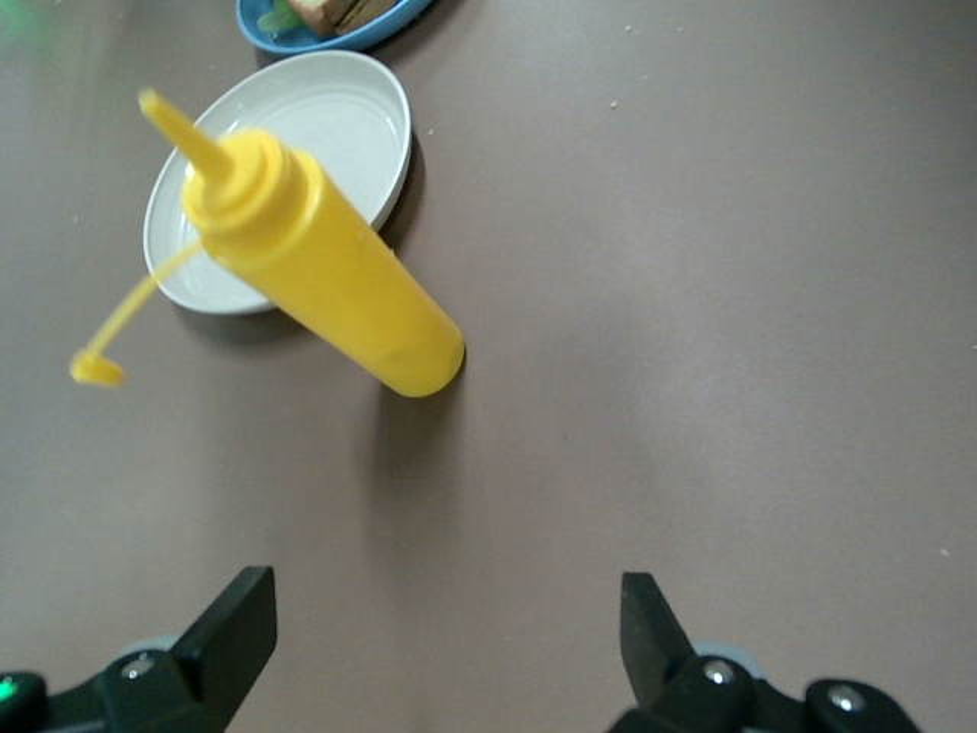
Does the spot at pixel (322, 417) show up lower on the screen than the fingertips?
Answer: no
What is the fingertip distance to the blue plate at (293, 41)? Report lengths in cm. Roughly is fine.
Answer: 42 cm
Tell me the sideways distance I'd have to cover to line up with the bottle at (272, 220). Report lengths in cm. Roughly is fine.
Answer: left: 6 cm
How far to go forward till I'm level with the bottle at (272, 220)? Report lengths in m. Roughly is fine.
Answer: 0.03 m
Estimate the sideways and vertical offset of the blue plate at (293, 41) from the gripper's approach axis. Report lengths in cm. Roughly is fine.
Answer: left: 13 cm, then up: 27 cm
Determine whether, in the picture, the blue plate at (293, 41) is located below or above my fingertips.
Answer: above
